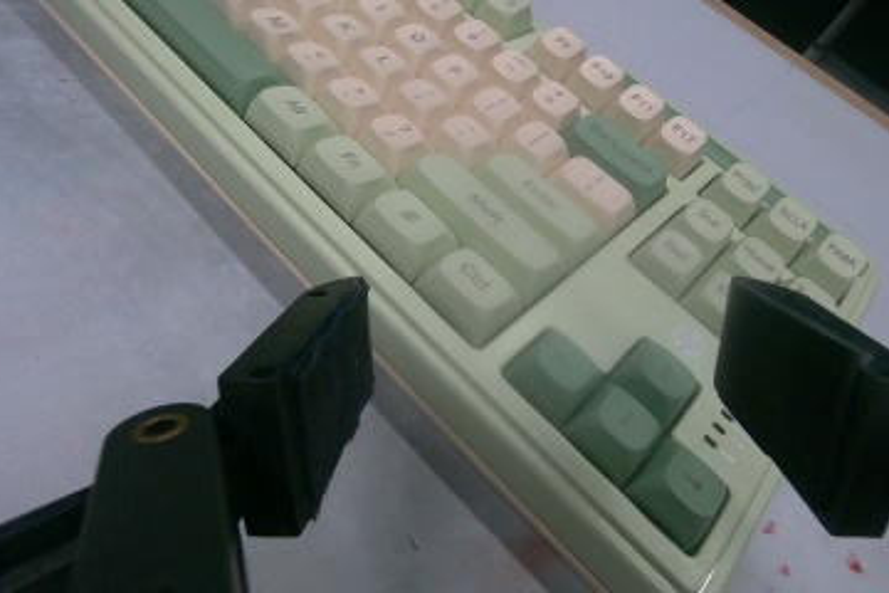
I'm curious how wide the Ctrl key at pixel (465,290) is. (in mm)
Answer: 22 mm.
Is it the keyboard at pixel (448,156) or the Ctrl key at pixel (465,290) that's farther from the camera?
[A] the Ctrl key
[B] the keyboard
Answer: B
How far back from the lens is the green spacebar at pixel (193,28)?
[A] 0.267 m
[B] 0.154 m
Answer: B
